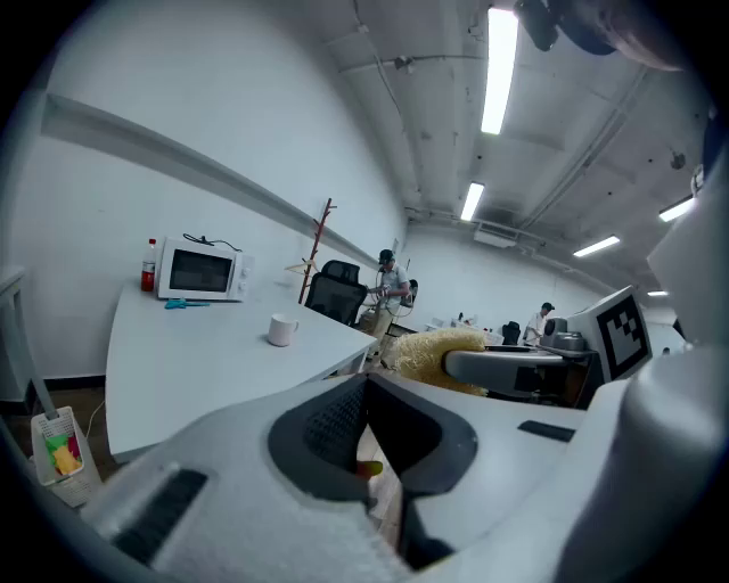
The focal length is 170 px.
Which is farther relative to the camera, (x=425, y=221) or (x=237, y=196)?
(x=425, y=221)

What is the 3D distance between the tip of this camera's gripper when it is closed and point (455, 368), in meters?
0.070

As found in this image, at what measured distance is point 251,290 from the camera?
107.3cm

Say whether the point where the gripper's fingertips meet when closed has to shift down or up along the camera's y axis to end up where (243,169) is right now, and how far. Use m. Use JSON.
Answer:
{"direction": "up", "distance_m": 0.815}

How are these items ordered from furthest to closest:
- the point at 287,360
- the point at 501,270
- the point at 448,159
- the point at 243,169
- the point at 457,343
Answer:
the point at 501,270 → the point at 448,159 → the point at 243,169 → the point at 287,360 → the point at 457,343

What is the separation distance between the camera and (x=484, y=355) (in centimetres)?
11.3

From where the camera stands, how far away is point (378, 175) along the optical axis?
7.665 feet

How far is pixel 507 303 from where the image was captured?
135.32 inches

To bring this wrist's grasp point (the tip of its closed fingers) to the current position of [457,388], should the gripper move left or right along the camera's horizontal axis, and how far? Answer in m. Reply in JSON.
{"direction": "right", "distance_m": 0.074}

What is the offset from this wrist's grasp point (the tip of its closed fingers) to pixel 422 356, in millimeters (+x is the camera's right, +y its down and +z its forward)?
(43, 6, 33)

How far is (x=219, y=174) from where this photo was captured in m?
0.785

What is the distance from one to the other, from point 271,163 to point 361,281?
2.360m

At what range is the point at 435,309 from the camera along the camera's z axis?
406.1cm

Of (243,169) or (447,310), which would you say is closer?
(243,169)

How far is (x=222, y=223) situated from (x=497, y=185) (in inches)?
145.92

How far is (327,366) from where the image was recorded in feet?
1.670

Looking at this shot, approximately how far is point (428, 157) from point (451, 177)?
565 millimetres

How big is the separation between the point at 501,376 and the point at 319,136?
6.188ft

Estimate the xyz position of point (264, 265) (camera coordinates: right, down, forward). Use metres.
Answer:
(-0.852, -0.205, 1.350)

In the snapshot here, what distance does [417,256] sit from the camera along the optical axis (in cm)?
433.4

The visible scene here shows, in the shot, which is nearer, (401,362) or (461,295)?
(401,362)

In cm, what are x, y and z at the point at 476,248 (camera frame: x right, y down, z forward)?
(280.7, -102.7, 379.8)

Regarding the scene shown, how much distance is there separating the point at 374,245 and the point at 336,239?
901 mm

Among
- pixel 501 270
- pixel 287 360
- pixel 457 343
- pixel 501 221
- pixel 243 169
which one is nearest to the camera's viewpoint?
pixel 457 343

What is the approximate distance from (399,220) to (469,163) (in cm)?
187.0

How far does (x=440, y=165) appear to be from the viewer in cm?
233.9

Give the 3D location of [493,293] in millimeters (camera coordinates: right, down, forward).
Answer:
(3123, 83, 3584)
